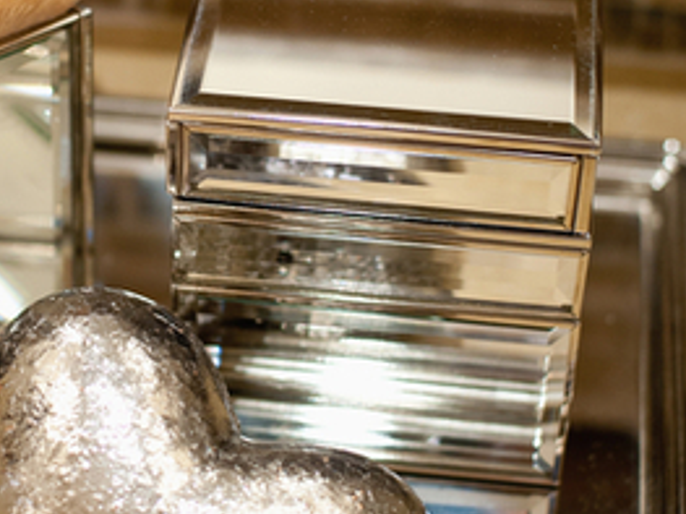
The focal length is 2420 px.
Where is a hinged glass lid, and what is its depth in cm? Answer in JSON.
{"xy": [397, 19], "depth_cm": 57.5}
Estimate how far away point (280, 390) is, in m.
0.594
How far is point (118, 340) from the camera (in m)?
0.530
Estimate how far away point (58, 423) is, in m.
0.518
